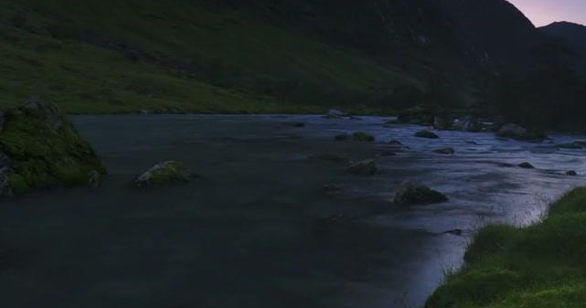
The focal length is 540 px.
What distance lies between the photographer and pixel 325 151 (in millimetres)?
46553

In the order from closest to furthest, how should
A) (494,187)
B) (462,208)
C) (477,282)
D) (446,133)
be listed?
1. (477,282)
2. (462,208)
3. (494,187)
4. (446,133)

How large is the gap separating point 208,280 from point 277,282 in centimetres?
184

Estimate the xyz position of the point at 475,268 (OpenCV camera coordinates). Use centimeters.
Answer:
(469, 294, 1393)

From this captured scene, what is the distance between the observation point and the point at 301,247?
695 inches

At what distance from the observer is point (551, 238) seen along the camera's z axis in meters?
14.0

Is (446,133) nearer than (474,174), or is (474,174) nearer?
(474,174)

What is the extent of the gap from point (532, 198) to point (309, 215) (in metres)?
11.8

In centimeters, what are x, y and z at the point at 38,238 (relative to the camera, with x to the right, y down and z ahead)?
(-830, 278, 1742)

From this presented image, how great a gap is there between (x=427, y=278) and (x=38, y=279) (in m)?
10.3

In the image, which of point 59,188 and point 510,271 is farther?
point 59,188

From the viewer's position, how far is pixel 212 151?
43.6m

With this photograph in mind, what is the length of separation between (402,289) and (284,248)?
187 inches

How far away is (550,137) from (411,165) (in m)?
40.2

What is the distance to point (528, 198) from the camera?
87.4 feet

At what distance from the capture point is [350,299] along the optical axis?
43.2 feet

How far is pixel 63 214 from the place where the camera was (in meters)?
20.7

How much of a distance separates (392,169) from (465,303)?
2580 cm

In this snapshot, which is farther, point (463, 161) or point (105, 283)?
point (463, 161)

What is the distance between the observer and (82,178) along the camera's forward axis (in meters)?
26.3

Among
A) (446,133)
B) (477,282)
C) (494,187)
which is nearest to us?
(477,282)

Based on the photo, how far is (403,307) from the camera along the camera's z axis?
12.7 m

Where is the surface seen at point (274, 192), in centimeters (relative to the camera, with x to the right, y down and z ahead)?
(-93, 194, 2712)
